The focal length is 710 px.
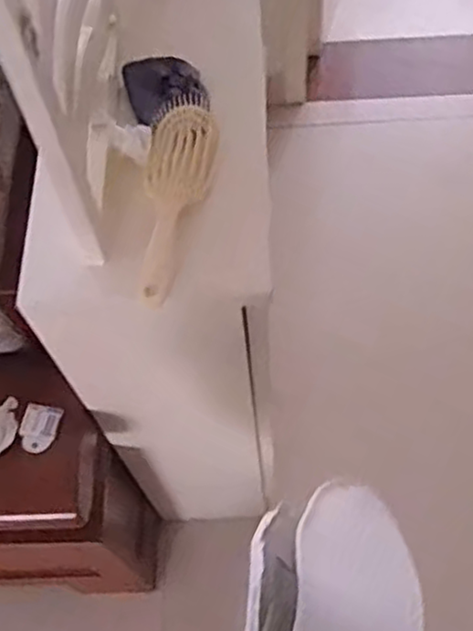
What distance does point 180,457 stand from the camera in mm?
1346

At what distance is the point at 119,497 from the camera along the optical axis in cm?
131.6

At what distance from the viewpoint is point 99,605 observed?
54.26 inches

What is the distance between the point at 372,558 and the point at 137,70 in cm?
58.7

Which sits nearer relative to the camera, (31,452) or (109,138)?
(109,138)

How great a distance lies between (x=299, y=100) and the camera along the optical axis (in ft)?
6.63

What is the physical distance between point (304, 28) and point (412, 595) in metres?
1.72

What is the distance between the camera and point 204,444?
1.36m

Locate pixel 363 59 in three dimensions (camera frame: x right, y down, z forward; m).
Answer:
(0.410, -0.810, 2.314)

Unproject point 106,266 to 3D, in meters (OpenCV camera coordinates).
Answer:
(-0.129, -0.046, 0.711)

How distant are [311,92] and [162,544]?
4.374ft

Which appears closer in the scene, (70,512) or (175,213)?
(175,213)

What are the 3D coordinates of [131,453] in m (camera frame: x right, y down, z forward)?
(-0.196, 0.261, 1.308)

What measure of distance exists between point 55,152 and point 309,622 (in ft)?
1.26

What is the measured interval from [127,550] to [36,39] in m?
1.07

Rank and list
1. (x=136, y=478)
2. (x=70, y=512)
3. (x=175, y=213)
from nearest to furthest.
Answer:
(x=175, y=213) < (x=70, y=512) < (x=136, y=478)

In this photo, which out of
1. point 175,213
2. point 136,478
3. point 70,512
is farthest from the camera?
point 136,478

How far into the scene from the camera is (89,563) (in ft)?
4.44

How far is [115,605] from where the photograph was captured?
1.38 metres

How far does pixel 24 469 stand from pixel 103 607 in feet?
2.04

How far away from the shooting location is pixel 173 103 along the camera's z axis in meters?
0.76

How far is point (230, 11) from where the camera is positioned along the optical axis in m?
0.90
